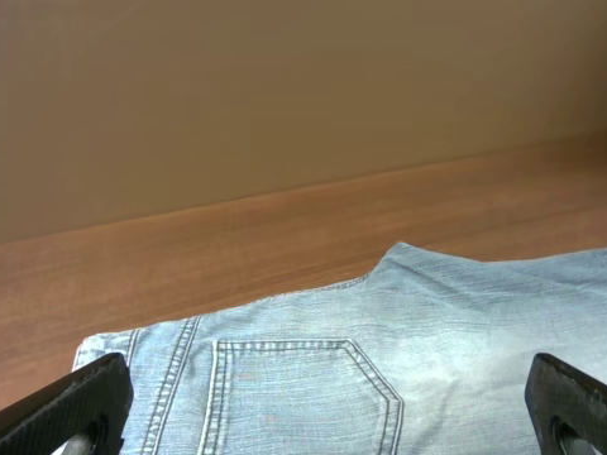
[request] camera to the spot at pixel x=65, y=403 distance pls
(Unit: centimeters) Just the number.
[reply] 7.6
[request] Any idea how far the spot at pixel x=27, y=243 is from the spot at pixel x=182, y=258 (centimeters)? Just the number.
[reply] 23.2
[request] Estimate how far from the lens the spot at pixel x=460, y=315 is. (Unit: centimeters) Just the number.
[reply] 35.6
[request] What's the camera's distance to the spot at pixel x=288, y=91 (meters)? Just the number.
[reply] 0.560
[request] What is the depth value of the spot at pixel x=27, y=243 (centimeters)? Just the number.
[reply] 56.2
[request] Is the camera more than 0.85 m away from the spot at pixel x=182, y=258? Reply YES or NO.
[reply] NO.
